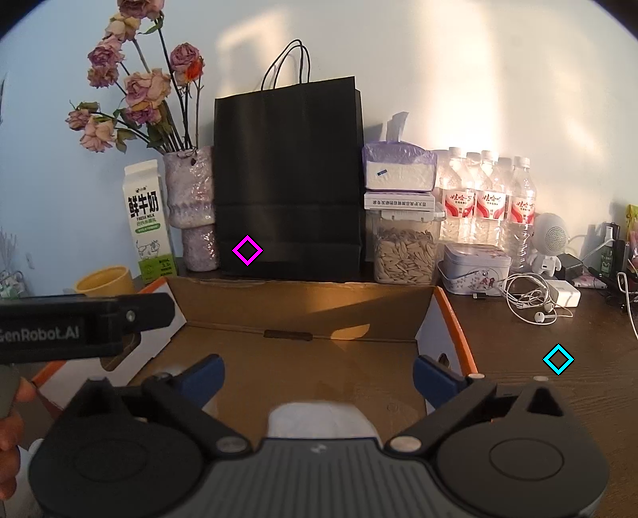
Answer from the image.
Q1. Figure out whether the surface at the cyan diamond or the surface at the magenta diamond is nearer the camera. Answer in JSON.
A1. {"result": "surface at the cyan diamond"}

